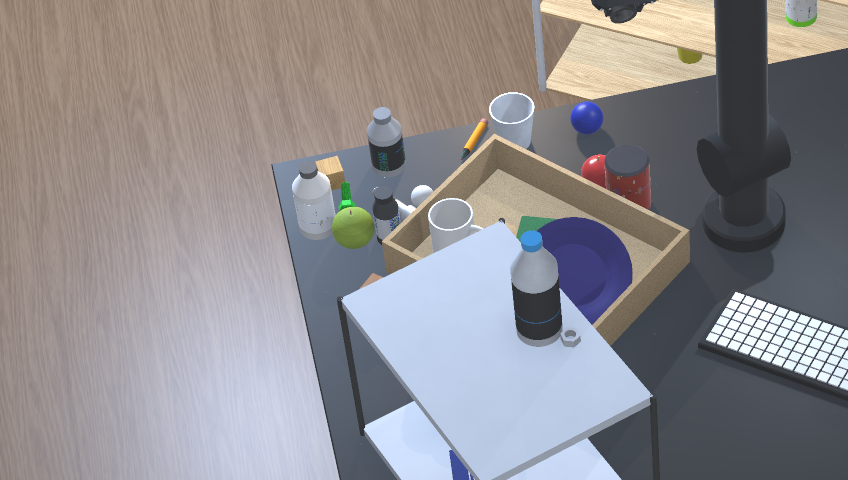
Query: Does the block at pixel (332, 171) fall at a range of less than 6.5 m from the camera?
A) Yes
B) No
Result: A
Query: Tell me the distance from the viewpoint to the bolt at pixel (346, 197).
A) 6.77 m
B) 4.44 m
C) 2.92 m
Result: B
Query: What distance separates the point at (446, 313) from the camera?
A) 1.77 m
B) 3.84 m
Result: B
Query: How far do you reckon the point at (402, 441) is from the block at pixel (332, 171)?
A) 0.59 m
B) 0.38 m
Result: A
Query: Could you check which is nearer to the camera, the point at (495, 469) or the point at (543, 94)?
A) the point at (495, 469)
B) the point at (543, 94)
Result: A
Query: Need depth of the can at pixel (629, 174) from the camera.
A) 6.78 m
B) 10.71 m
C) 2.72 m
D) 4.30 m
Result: D
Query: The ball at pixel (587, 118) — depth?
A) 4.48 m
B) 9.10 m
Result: A
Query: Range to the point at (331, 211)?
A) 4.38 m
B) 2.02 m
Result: A
